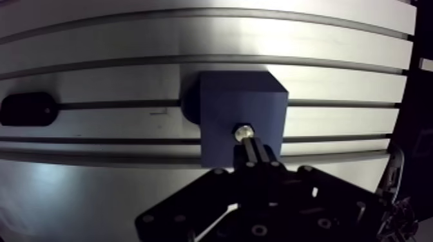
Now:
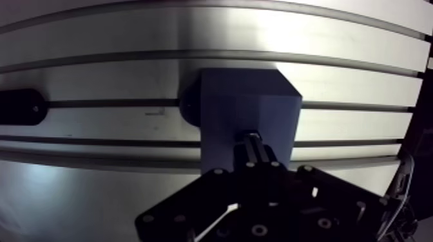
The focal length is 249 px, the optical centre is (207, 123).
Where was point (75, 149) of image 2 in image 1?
[83, 149]
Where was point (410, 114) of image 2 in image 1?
[397, 109]
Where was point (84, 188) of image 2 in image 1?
[91, 185]
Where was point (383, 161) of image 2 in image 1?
[372, 155]
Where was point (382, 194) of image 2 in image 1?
[374, 188]
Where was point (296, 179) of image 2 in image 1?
on the gripper
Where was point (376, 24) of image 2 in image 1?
[359, 26]
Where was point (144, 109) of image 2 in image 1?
[149, 110]
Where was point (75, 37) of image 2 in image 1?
[85, 44]
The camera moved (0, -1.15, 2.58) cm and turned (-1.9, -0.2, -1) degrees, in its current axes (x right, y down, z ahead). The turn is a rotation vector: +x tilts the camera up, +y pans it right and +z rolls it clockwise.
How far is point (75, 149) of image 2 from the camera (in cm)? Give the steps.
In image 1: (83, 149)
Lens distortion: too large to triangulate
Depth by eye ≈ 28.0 cm
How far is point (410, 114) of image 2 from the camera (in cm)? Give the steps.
In image 1: (397, 109)
Lens distortion: too large to triangulate
Depth by eye ≈ 25.3 cm
